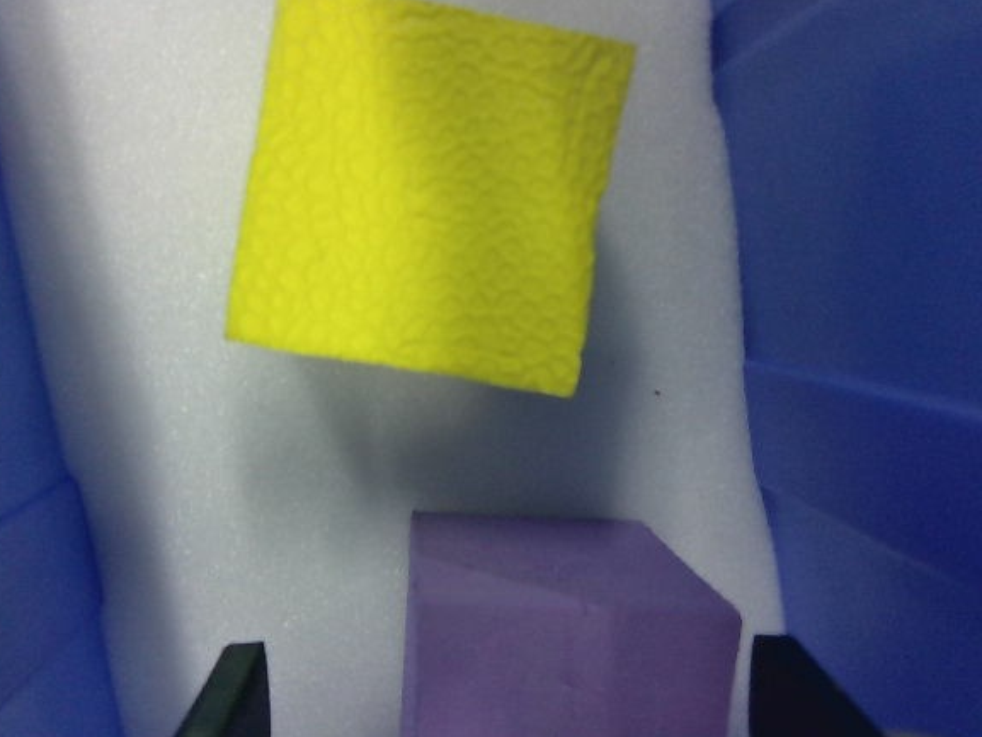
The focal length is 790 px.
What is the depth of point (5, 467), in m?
0.168
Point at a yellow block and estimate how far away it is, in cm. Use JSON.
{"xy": [434, 143], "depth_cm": 12.9}
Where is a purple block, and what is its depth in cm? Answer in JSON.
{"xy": [570, 651], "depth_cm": 13.8}
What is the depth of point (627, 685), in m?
0.139
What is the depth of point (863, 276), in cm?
14.9
